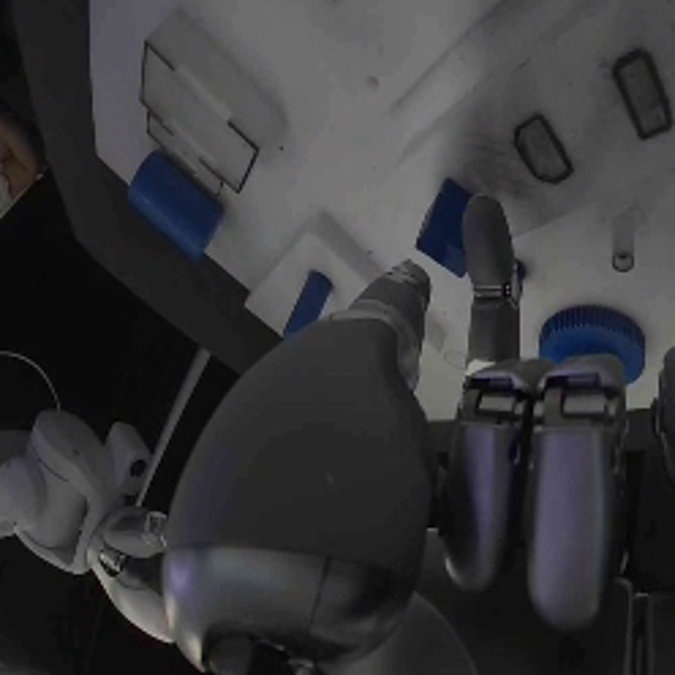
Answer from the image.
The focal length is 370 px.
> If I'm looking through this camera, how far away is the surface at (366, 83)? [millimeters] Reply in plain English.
Somewhere near 124 mm.
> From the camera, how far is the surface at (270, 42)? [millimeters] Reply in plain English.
It's about 137 mm away.
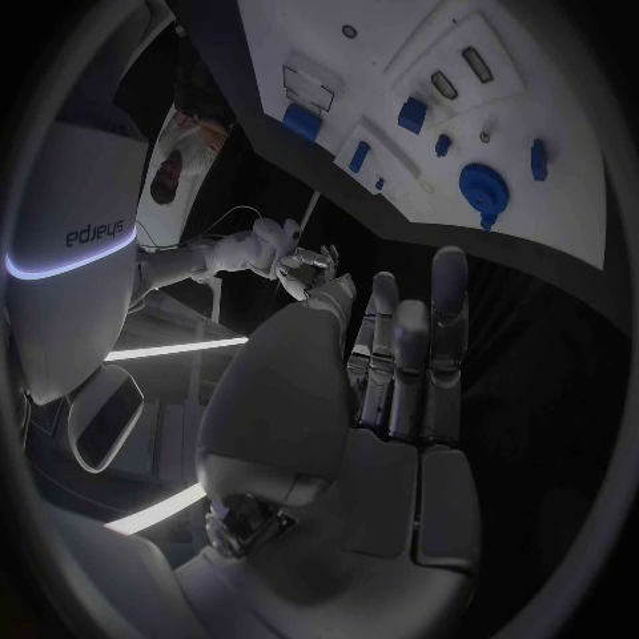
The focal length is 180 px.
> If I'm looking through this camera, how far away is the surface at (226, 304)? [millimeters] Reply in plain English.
Somewhere near 1157 mm.
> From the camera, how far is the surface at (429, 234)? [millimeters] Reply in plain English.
It's about 420 mm away.
